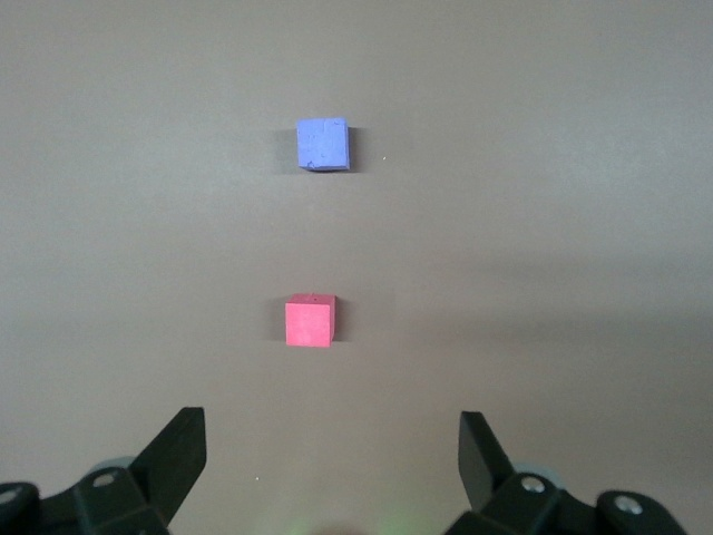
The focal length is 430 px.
- How wide is the purple-blue cube at (322, 146) from the gripper's point of view?
- 6.6 centimetres
- How far does the purple-blue cube at (322, 146) sit from the red-pink cube at (309, 321)?
- 22.9 centimetres
- I'd like the distance from the camera to the red-pink cube at (309, 321).
- 58.1 centimetres
